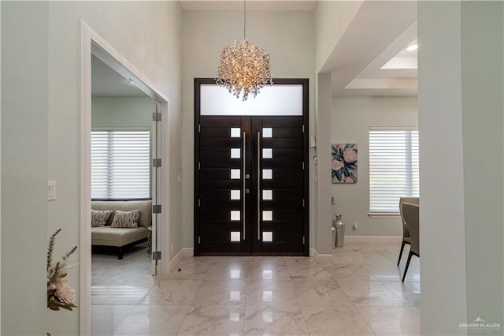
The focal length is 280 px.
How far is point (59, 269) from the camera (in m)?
1.267
